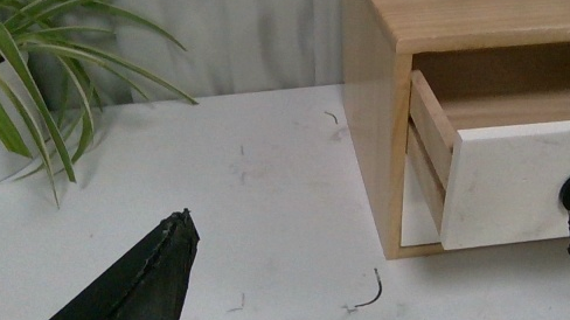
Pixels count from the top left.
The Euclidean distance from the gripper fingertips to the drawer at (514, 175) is 0.163 metres.
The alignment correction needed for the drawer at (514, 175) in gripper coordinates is 0.088 metres to the right and 0.081 metres down.
